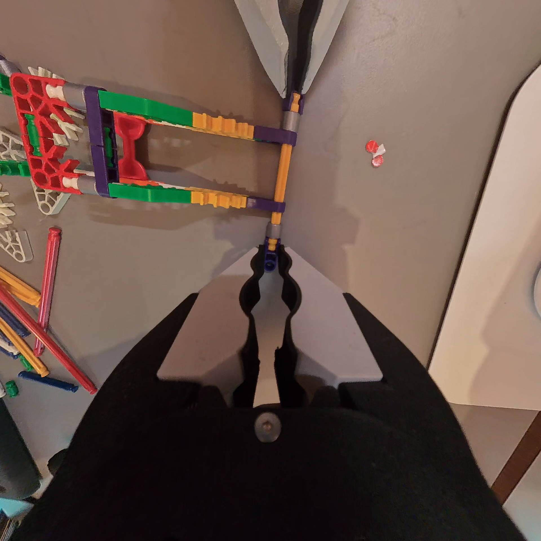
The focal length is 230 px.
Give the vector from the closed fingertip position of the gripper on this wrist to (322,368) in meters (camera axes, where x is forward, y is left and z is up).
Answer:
(-0.087, -0.015, -0.043)

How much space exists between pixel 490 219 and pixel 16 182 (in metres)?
0.31

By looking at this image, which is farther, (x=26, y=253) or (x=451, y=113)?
(x=26, y=253)

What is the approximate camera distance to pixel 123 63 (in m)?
0.13

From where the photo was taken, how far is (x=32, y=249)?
0.17m

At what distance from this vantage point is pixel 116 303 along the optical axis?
18.5cm

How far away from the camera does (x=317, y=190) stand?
0.14 metres

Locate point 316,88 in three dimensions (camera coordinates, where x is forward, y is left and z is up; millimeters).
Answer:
(123, -25, 99)

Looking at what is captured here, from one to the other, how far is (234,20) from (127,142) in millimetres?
85

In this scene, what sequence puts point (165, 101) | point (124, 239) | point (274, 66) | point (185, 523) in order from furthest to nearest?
point (124, 239) > point (165, 101) > point (274, 66) > point (185, 523)

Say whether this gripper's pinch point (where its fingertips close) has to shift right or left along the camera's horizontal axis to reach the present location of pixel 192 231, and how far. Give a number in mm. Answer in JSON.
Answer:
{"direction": "left", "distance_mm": 55}

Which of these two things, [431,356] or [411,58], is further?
[431,356]

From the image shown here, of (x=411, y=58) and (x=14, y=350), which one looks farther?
(x=14, y=350)

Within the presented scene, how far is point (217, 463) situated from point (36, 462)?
0.41 metres

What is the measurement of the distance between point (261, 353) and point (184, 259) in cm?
9.8

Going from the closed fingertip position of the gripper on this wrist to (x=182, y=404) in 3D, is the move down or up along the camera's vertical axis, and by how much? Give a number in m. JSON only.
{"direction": "down", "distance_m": 0.049}

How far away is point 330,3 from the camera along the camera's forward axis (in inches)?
3.31

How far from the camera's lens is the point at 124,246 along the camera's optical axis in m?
0.17

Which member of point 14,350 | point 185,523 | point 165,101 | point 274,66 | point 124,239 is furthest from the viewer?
point 14,350

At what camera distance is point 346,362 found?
0.07 metres

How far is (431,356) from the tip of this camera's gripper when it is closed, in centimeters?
14.9

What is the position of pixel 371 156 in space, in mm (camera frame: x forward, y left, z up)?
(132, -59, 66)

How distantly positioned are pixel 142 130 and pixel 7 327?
8.51 inches

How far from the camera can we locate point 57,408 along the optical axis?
0.24 meters

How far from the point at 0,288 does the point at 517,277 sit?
36.7 centimetres

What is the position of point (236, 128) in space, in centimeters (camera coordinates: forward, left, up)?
(11.9, 1.8, 7.5)

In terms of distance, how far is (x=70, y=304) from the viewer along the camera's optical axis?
0.19 metres
